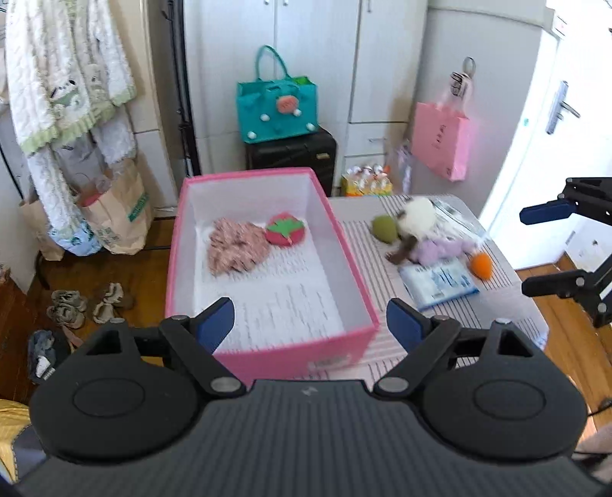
When grasped by the same hand, would the strawberry plush near (x=285, y=230) stick out further from the fingers than the teal felt bag near (x=277, y=109)? no
If each had a box made to fit it snugly and you swapped their boxes, which would not fit in its new box, the strawberry plush near (x=285, y=230) or the teal felt bag near (x=277, y=109)? the teal felt bag
